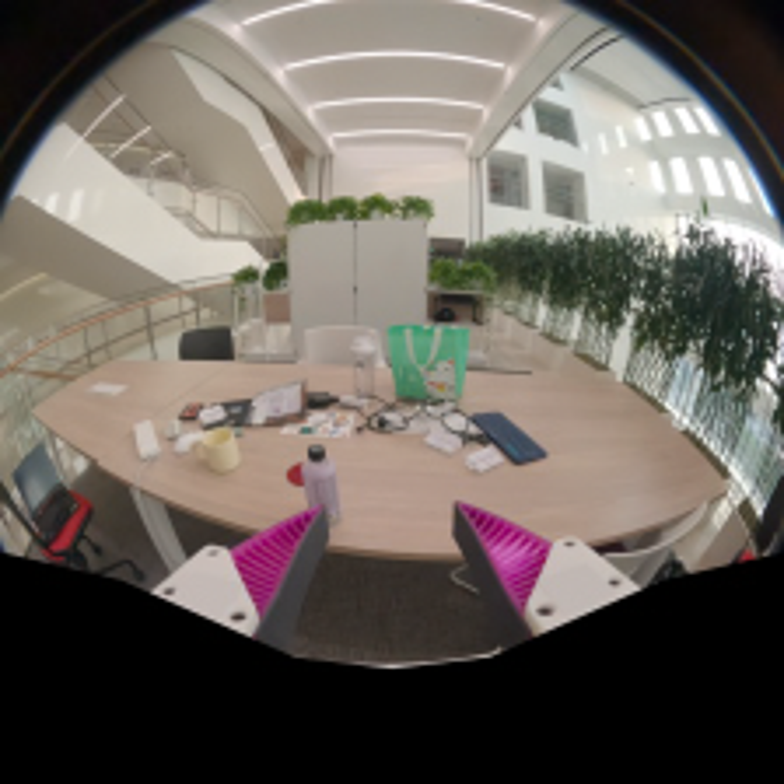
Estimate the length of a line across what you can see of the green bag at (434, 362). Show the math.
Actual size ≈ 24.9 cm
Edge pixels: (393, 362), (463, 362)
Size in the image = 463 - 393 = 70 px
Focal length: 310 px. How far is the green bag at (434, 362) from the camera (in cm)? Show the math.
Depth = focal length × actual size / size in the image = 310 × 24.9 / 70 = 110.3 cm
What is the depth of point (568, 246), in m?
2.969
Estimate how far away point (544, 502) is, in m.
0.614
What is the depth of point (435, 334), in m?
1.022
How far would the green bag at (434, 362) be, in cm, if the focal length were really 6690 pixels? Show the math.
Depth = focal length × actual size / size in the image = 6690 × 24.9 / 70 = 2379.7 cm
